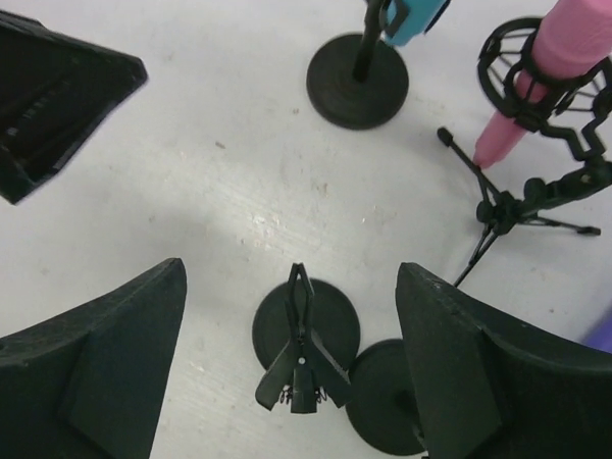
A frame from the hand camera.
Q1. Does dragging the pink microphone rightward take it away from the middle of the image?
A1. yes

Q2. Rotate the picture 90 degrees anticlockwise: which edge, bottom or top, is the pink microphone now closer to?
A2. top

